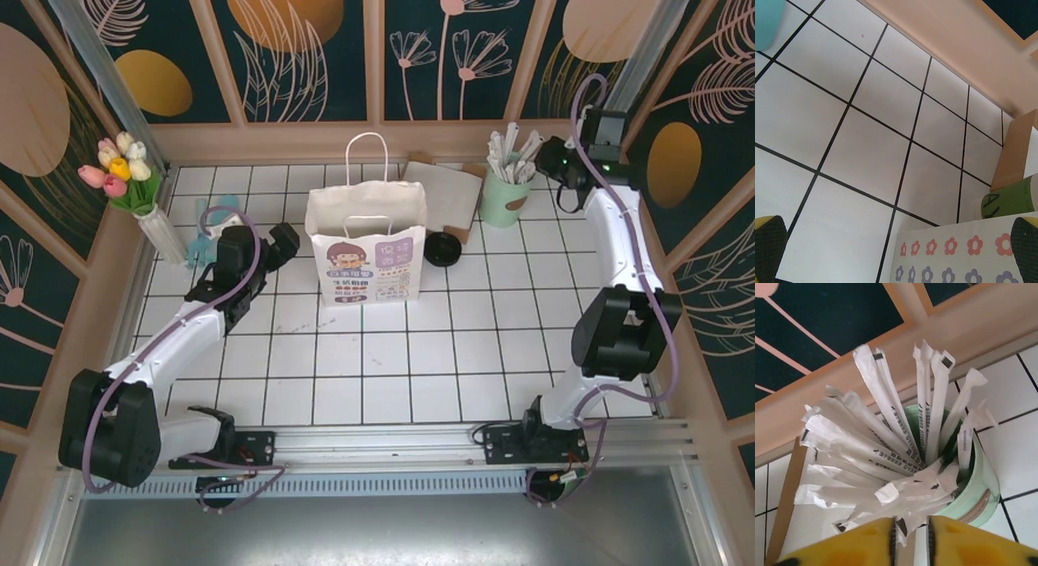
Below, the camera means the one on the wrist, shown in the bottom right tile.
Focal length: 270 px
What is the depth value of the point at [965, 507] in inches? about 8.8 in
Distance of the straw cup at [984, 484] from the lens in inches? about 9.3 in
What distance is there between the straw cup at [984, 484] and the point at [928, 348] in inches? about 5.2 in
Please tell me the depth of the point at [849, 337] as seen from the camera. In inches, please. about 14.5 in
depth check: the point at [942, 431] beyond the point at [912, 363]? no
